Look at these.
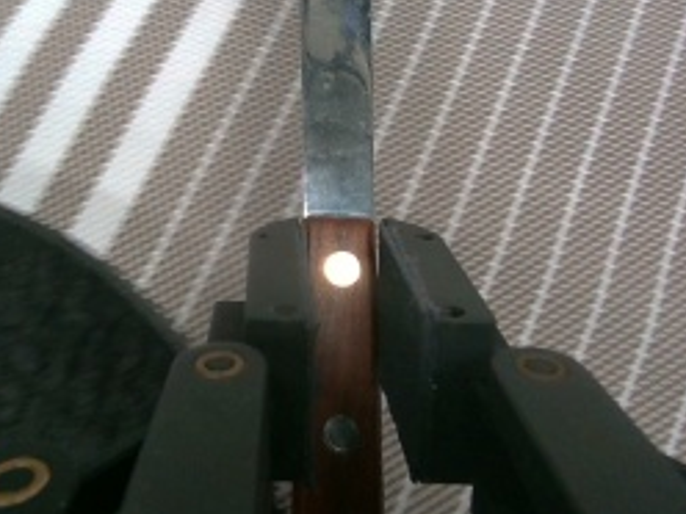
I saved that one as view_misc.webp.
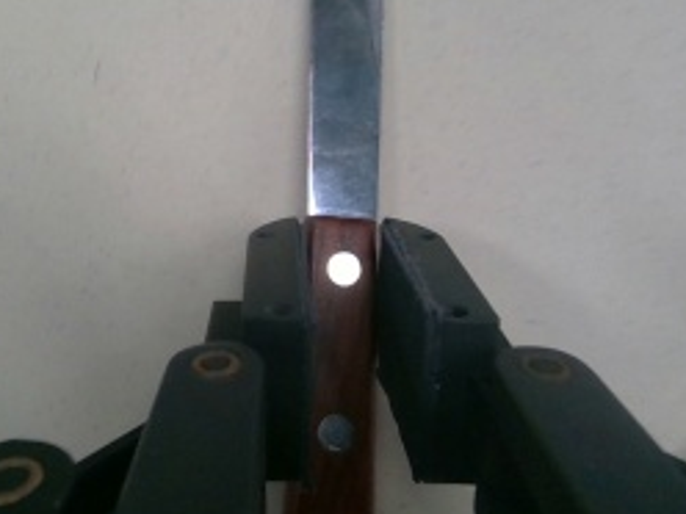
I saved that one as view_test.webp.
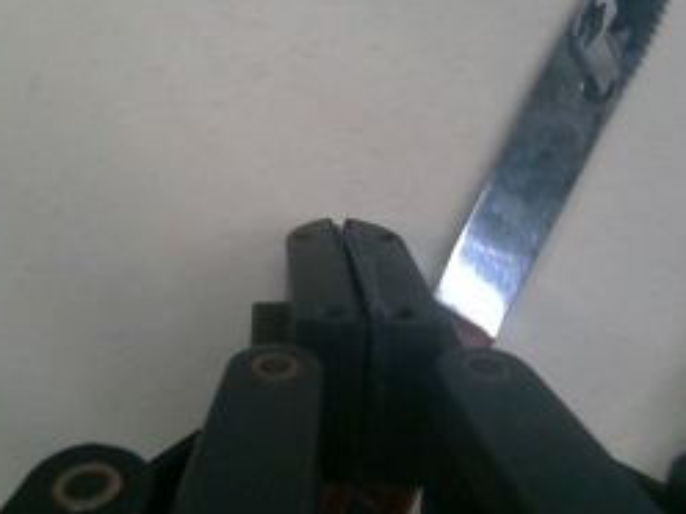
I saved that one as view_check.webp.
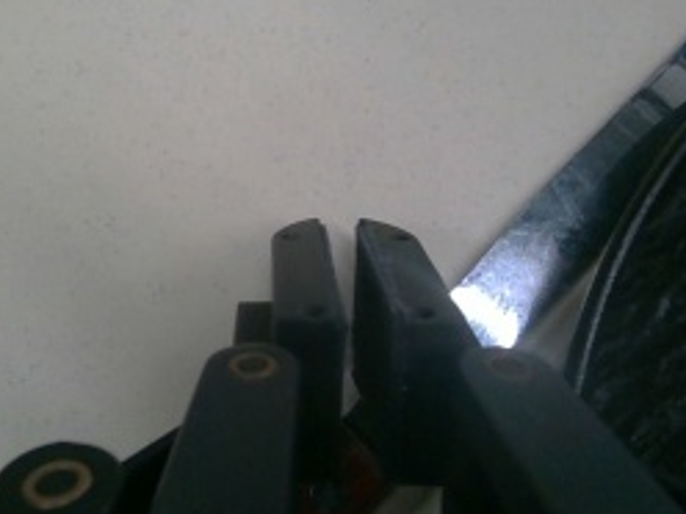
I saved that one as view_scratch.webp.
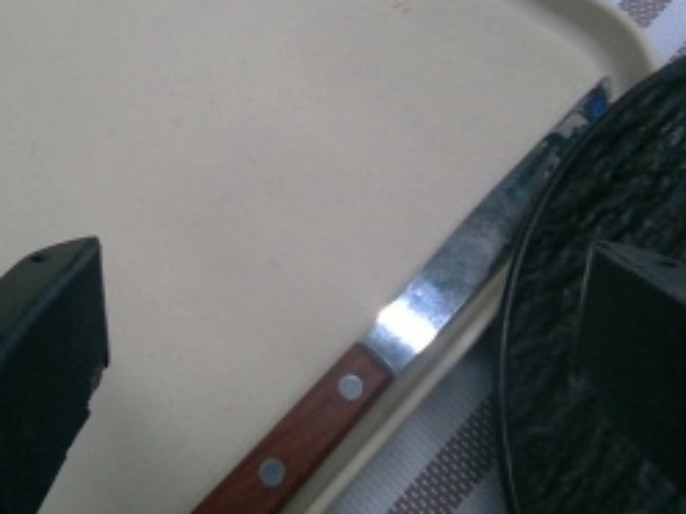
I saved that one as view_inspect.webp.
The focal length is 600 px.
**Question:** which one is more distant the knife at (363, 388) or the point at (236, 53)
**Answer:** point at (236, 53)

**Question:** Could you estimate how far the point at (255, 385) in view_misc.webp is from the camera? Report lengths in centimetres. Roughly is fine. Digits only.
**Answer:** 7

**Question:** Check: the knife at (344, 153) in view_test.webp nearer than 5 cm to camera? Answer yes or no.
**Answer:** No.

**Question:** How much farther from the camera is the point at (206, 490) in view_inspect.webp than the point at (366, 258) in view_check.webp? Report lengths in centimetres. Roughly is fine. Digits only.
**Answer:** 6

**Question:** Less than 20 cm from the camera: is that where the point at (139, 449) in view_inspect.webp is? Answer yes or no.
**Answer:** Yes.

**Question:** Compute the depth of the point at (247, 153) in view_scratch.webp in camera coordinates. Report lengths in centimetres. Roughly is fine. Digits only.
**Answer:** 12

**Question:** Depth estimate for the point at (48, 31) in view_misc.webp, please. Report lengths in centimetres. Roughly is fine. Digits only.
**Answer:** 16

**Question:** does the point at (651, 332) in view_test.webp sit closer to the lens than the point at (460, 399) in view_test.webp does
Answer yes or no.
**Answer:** No.

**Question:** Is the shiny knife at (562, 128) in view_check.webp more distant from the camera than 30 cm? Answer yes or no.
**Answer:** No.

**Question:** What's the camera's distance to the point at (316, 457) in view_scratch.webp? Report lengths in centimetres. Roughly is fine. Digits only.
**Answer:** 8

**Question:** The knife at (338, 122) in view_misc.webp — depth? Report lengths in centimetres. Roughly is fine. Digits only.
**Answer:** 10

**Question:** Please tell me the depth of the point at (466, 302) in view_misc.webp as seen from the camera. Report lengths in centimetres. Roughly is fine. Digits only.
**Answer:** 8

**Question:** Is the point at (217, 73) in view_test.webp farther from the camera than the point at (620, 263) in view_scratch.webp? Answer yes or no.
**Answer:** Yes.

